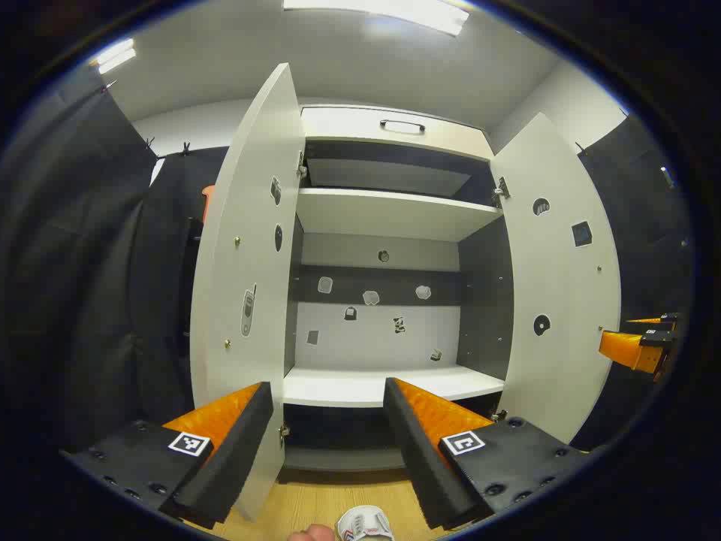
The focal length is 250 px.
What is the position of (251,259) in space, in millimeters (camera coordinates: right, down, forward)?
(-103, -12, 212)

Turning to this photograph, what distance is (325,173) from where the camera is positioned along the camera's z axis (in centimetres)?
61.7

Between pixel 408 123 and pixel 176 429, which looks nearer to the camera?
pixel 176 429

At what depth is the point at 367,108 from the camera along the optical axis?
47.8 centimetres

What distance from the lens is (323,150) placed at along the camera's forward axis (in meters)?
0.505

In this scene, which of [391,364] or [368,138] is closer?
[368,138]

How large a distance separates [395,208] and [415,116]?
0.306 m

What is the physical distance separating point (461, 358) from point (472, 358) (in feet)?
0.186

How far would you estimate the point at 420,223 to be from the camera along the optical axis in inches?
22.23

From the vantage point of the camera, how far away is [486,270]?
54.5 centimetres

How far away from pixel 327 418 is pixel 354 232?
0.597 m

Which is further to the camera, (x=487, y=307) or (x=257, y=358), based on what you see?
(x=487, y=307)

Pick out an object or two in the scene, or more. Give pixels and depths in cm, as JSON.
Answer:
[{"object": "white shoe cabinet", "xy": [390, 219], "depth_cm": 54.9}]

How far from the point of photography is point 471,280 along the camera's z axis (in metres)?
0.613

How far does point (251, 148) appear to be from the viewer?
0.588ft

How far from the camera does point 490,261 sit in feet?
1.731

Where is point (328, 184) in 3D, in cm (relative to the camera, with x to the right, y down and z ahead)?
(-9.0, -29.6, 67.8)

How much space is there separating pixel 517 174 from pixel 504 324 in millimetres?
361
